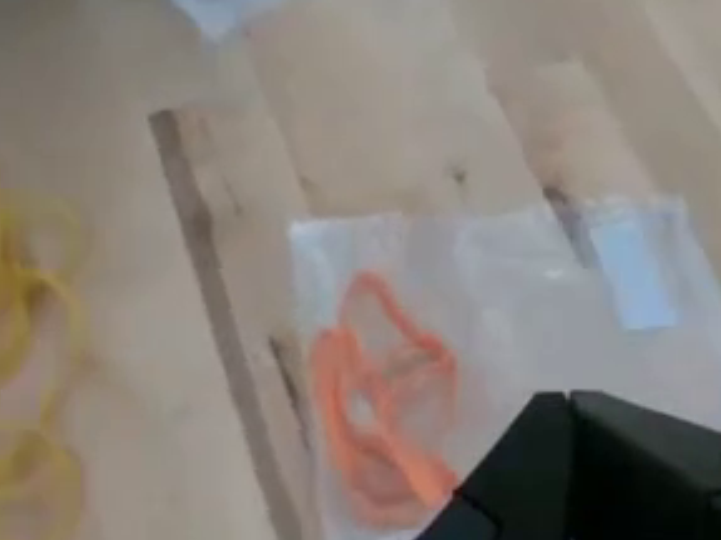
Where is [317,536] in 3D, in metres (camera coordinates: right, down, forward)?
(-0.012, 0.080, 0.246)

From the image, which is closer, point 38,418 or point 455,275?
point 38,418

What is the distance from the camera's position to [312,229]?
296 mm

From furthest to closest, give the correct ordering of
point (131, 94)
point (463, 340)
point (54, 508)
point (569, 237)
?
point (131, 94), point (569, 237), point (463, 340), point (54, 508)

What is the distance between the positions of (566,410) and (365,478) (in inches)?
6.50

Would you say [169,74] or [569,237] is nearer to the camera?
[569,237]

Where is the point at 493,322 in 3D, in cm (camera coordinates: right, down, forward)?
(4.7, 1.8, 27.9)

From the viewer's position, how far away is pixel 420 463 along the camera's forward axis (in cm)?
25.0

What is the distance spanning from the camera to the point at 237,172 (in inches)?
12.06

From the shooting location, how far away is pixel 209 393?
267mm

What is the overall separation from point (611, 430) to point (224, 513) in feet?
0.607

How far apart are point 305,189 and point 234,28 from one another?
0.267 ft

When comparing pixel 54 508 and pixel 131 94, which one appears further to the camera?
pixel 131 94

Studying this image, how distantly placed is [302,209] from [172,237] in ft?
0.149

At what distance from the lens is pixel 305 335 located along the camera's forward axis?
10.89 inches

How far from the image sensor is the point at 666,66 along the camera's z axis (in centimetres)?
34.2

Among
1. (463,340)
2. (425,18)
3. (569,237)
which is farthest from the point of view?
(425,18)

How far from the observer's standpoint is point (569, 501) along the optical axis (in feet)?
0.235

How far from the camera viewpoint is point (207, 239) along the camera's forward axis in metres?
0.293

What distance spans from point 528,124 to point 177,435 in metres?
0.177

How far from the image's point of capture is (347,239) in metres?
0.294

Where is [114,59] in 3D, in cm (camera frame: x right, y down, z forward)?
(-9.2, -8.0, 32.8)

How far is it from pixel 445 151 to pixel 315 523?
0.482 feet
